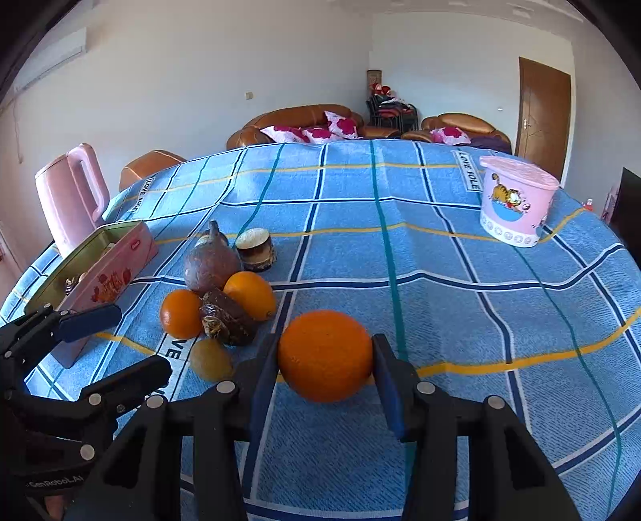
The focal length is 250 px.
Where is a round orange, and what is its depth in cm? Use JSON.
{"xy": [181, 322], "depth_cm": 14.5}
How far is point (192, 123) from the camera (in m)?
1.81
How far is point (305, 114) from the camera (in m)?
2.47
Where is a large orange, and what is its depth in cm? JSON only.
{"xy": [323, 348], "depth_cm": 10.0}
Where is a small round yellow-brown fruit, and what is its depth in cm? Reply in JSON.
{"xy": [248, 288], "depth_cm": 15.6}
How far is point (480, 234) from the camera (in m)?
0.23
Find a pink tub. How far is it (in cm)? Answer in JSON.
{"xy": [519, 190], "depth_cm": 17.7}
